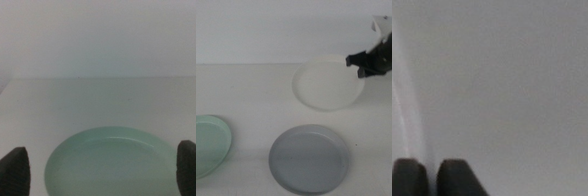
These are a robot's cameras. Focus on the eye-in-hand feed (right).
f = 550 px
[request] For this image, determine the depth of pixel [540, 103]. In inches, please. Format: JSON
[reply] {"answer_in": 9.3}
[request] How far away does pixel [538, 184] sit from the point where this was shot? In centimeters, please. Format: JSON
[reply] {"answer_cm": 23.3}
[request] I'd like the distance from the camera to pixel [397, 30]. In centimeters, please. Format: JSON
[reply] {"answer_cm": 24.4}
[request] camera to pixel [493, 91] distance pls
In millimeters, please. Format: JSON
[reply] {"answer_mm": 239}
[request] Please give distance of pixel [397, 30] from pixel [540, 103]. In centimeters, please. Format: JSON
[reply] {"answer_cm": 7.0}
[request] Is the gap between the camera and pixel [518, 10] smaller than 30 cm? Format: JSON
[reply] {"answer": true}
